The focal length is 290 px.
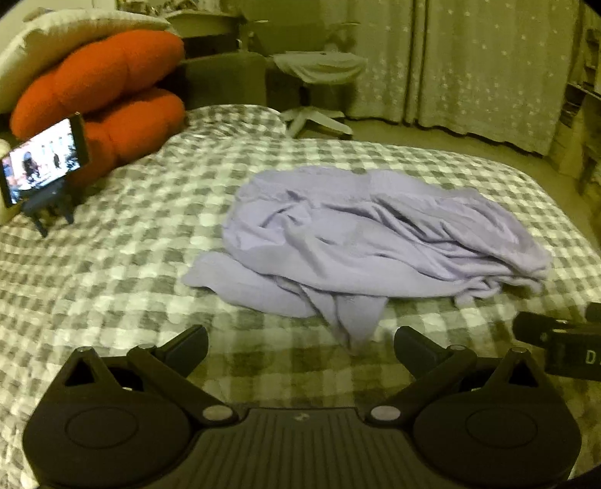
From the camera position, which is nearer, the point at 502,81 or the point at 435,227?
the point at 435,227

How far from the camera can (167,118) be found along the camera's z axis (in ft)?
1.414

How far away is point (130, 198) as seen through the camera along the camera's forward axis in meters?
0.299

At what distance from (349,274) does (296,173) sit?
0.141 m

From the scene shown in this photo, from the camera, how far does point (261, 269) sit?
188 millimetres

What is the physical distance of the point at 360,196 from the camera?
0.226 meters

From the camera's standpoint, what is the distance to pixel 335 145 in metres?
0.397

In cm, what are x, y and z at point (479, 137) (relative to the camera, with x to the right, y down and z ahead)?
(130.7, -80.4, 169.1)

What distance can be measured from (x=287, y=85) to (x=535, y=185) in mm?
1426

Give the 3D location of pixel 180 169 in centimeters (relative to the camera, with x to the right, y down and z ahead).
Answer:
(-14.8, -9.4, 32.5)

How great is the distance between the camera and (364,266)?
6.20 inches

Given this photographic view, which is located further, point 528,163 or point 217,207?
point 528,163

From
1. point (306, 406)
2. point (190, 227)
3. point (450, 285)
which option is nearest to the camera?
point (306, 406)

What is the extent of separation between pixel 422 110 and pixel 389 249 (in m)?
1.834

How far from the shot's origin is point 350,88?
1612 millimetres

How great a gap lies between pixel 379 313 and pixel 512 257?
10.0 centimetres

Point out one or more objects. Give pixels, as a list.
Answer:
- lit phone screen (41, 158)

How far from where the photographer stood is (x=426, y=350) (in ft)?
0.336
